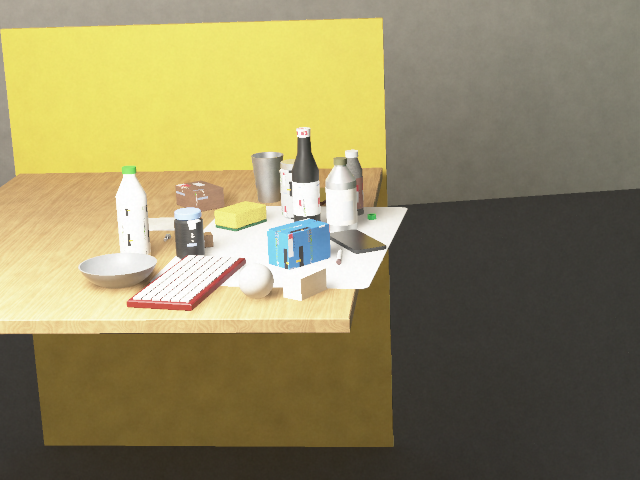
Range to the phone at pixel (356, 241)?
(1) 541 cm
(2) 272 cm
(2) 272 cm
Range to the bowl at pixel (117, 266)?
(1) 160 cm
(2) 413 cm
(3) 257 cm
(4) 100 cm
(3) 257 cm
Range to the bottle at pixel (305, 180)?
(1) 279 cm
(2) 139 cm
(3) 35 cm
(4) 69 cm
(1) 279 cm
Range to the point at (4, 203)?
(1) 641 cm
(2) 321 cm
(2) 321 cm
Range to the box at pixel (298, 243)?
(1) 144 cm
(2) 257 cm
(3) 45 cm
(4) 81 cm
(2) 257 cm
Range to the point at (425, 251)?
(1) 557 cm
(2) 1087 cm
(1) 557 cm
